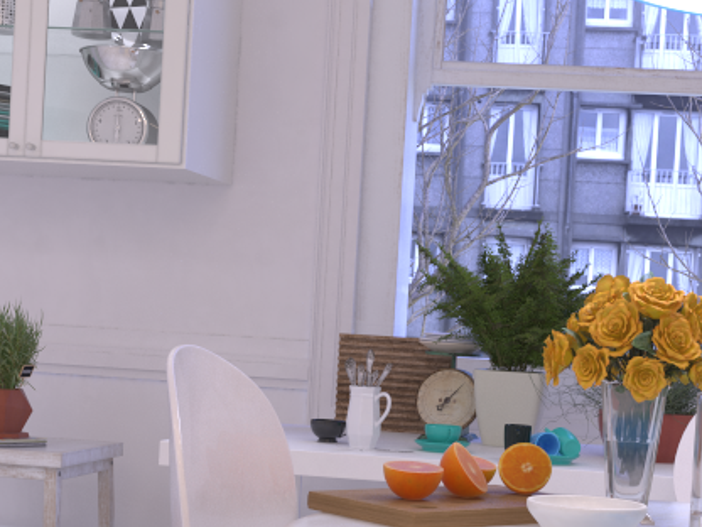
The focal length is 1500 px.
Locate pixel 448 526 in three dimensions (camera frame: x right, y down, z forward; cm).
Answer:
(12, 33, 186)

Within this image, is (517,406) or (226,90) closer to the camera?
(517,406)

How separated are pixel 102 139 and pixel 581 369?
209 centimetres

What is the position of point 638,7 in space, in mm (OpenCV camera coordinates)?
(782, -694, 4071)

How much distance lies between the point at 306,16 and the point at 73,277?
960mm

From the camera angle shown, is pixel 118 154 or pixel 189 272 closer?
pixel 118 154

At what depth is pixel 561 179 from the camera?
23.9ft

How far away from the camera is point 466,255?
24.2ft

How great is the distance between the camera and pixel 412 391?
3.69m

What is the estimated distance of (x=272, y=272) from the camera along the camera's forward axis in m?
4.10

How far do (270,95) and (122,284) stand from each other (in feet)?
2.16

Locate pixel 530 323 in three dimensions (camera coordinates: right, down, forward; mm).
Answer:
(408, 135, 3379)

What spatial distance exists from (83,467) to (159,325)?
1.78 ft

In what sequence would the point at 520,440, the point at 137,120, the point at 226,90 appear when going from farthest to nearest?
the point at 226,90
the point at 137,120
the point at 520,440

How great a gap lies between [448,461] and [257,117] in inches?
89.5

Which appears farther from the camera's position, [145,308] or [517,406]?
[145,308]

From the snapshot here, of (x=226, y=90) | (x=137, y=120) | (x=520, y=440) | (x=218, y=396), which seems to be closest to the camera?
(x=218, y=396)

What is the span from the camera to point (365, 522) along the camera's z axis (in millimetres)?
1887

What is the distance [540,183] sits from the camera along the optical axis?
730 centimetres

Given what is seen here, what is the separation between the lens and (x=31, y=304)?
425 cm

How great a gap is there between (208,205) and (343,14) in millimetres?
630

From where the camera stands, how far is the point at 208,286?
4.14 meters

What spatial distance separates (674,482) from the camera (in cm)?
269
